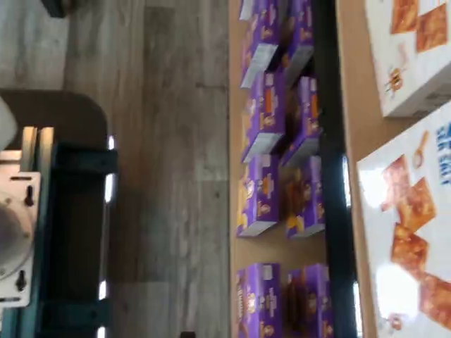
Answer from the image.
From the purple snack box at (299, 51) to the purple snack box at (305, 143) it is 22 centimeters.
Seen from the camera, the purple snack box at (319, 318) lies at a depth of 78 centimeters.
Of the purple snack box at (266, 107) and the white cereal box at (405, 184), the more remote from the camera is the purple snack box.
